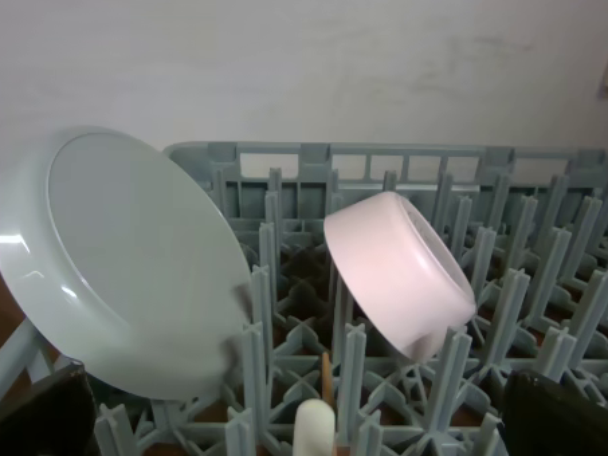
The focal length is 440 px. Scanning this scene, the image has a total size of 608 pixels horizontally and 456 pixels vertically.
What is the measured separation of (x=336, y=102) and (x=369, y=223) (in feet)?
1.15

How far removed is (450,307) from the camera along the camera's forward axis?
254 millimetres

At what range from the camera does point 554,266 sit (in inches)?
13.08

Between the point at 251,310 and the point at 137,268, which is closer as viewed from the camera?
the point at 137,268

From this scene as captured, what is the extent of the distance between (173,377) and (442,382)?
142 mm

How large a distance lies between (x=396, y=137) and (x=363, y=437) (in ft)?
1.59

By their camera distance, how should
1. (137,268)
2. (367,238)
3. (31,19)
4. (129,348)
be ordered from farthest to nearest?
1. (31,19)
2. (367,238)
3. (137,268)
4. (129,348)

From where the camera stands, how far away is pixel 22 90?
0.59 m

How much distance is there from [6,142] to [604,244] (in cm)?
78.3

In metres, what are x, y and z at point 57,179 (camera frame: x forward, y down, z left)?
(0.211, -0.024, 0.121)

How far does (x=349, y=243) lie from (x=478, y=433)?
0.13 metres

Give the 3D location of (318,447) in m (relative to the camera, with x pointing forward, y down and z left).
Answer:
(0.232, 0.117, -0.008)

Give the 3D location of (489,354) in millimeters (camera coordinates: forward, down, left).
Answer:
(301, 88, -128)

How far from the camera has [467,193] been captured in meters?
0.44

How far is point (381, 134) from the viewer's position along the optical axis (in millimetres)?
601

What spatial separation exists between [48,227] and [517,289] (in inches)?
10.37

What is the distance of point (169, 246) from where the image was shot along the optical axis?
0.856 feet

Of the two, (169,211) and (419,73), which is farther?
(419,73)

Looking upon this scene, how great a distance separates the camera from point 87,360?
0.617ft

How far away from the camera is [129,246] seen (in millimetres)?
230

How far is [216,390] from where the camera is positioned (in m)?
0.28

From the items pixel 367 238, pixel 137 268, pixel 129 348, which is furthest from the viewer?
pixel 367 238

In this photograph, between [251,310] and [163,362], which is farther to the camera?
[251,310]
